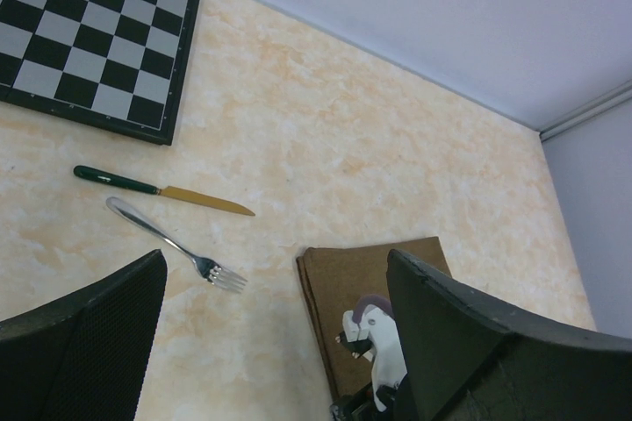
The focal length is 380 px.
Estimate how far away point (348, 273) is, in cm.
48.9
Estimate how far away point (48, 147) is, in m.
0.378
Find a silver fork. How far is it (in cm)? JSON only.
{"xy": [172, 246], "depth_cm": 40.0}
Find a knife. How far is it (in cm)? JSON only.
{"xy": [166, 192], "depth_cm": 41.3}
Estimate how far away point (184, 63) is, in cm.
46.5
